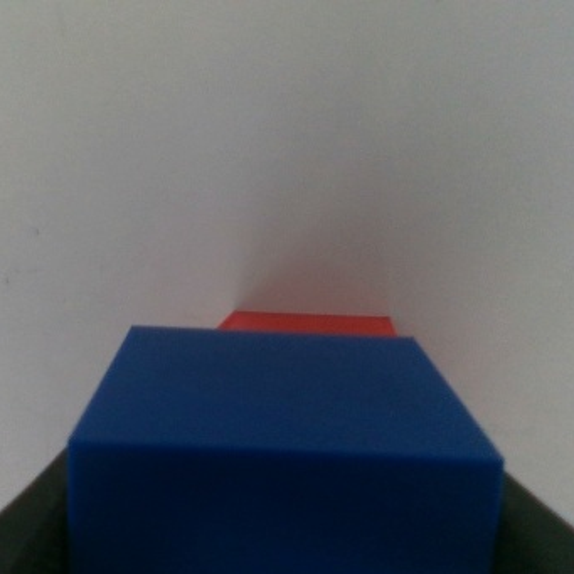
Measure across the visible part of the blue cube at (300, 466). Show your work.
True size ≈ 5.6 cm
Endpoints: (68, 466), (502, 466)
Size in the image = 502 - 68 = 434 px
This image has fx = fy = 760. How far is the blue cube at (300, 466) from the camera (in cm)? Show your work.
Depth = focal length * true size / size in the image = 760 * 5.6 / 434 = 9.8 cm
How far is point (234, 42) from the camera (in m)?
0.222
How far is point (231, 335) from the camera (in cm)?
15.7
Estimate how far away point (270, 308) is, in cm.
23.1
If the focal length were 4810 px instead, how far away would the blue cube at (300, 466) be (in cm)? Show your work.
Depth = focal length * true size / size in the image = 4810 * 5.6 / 434 = 62.1 cm
